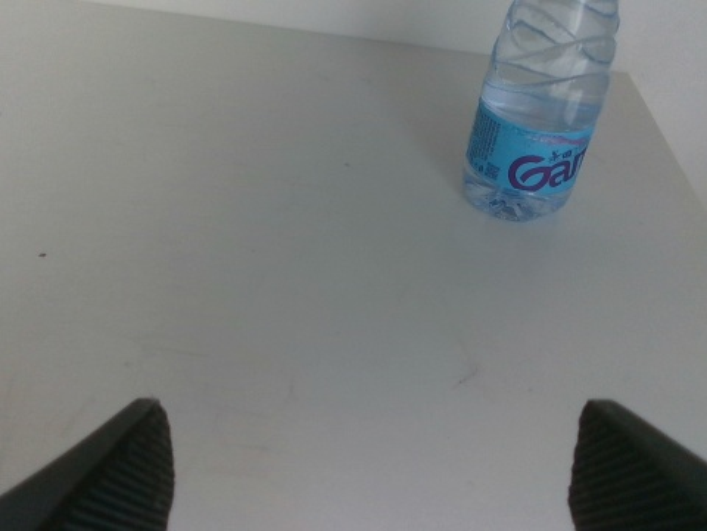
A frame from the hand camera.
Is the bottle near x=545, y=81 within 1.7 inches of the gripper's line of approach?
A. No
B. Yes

A. No

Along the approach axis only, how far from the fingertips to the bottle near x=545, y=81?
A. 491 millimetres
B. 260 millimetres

B. 260 millimetres

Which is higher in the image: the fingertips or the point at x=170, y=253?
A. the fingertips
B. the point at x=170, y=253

B. the point at x=170, y=253

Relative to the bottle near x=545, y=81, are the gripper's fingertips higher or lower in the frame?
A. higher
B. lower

B. lower

